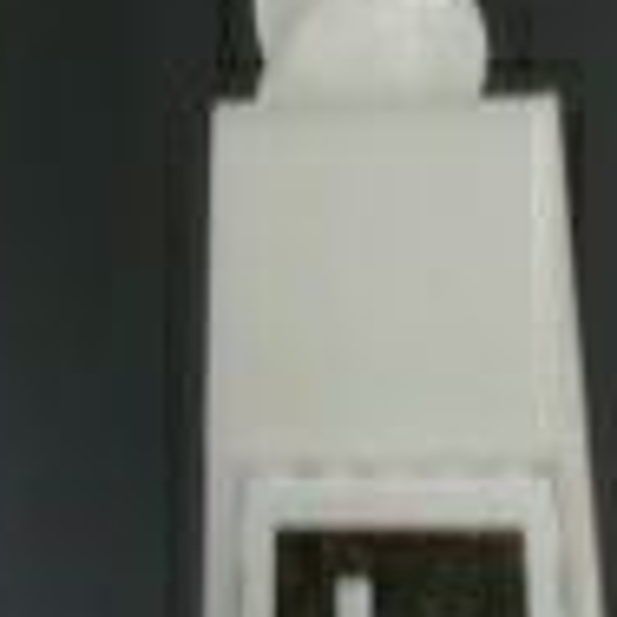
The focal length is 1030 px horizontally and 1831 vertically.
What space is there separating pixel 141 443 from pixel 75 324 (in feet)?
0.050

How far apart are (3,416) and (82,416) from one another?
0.012 metres

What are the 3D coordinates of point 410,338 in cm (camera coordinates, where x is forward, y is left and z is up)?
(8.4, -0.8, -0.1)

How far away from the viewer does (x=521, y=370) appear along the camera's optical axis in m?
0.083

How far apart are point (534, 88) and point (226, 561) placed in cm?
10.6

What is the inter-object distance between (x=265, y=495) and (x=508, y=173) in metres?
0.026

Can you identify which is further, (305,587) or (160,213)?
(160,213)

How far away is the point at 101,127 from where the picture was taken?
168mm

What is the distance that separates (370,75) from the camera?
0.298 feet

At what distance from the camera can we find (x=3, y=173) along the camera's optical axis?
0.167 meters

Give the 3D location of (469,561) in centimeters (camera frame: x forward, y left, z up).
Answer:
(7.9, -1.2, -1.1)

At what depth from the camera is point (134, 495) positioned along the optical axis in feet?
0.559

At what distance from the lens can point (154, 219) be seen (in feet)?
0.554

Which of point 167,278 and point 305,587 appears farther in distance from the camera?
point 167,278

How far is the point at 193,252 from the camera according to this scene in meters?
0.169

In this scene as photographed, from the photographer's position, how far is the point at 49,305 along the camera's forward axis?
0.169m

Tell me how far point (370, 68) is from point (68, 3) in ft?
0.292

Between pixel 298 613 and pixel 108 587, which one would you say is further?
pixel 108 587

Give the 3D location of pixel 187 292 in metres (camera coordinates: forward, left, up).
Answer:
(0.170, 0.020, 0.002)

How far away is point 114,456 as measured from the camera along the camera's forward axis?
170 millimetres

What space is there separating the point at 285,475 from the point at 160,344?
0.091m
